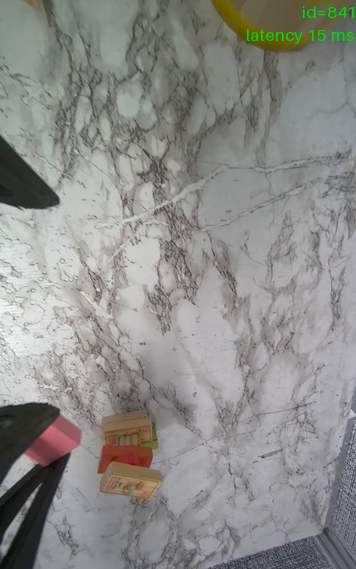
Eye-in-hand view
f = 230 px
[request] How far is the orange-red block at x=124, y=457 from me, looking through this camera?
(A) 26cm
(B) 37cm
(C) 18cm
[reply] (A)
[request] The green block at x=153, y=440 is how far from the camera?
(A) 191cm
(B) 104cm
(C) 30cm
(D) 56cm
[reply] (C)
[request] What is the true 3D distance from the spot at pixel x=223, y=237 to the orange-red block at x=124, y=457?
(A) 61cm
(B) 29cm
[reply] (B)
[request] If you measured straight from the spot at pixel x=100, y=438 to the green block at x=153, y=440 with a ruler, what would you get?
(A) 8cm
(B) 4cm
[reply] (A)
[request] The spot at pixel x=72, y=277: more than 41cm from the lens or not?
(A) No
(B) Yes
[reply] (A)
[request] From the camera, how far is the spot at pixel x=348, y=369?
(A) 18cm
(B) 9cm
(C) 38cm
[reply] (C)
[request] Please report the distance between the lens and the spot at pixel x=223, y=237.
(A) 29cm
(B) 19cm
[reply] (A)
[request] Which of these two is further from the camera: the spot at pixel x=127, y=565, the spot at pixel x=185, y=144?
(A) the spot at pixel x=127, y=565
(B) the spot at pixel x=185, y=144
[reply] (A)
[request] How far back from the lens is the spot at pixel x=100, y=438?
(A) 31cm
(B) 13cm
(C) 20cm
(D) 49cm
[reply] (A)
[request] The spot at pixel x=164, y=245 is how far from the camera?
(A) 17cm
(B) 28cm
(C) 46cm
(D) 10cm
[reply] (B)
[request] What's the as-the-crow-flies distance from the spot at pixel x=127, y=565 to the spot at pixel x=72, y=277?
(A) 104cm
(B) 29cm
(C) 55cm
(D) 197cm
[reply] (C)
